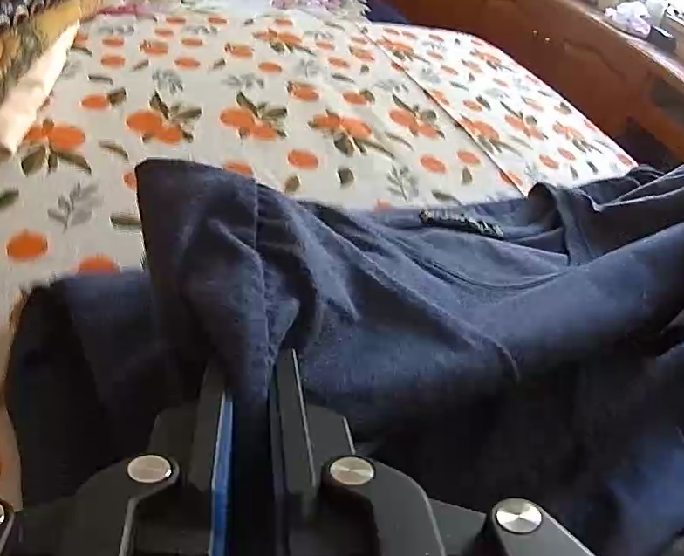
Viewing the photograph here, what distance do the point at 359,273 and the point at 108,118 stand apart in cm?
24.7

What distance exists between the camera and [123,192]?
0.28 meters

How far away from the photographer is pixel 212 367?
0.10 m

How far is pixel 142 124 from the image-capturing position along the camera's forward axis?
0.32 meters

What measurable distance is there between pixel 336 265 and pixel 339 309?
0.02 meters

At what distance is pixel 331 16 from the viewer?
131.9cm

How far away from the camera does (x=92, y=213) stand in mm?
258

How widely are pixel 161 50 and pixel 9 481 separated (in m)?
0.37

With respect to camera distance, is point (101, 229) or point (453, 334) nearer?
point (453, 334)

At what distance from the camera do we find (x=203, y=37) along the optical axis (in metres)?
0.44

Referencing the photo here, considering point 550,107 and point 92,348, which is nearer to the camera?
point 92,348

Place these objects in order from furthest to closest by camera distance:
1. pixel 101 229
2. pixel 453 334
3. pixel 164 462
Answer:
pixel 101 229, pixel 453 334, pixel 164 462

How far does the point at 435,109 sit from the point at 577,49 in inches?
50.29

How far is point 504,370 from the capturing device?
0.15 m

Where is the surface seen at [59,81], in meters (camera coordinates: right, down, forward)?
(-0.202, -0.143, 0.336)

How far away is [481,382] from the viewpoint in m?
0.15

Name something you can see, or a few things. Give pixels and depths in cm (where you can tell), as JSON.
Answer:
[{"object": "cluttered wooden sideboard", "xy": [570, 17], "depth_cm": 140.7}, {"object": "navy blue garment", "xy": [441, 292]}, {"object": "bed", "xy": [177, 100], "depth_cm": 35.3}]

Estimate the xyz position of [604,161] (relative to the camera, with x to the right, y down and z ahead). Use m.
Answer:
(0.265, -0.109, 0.486)
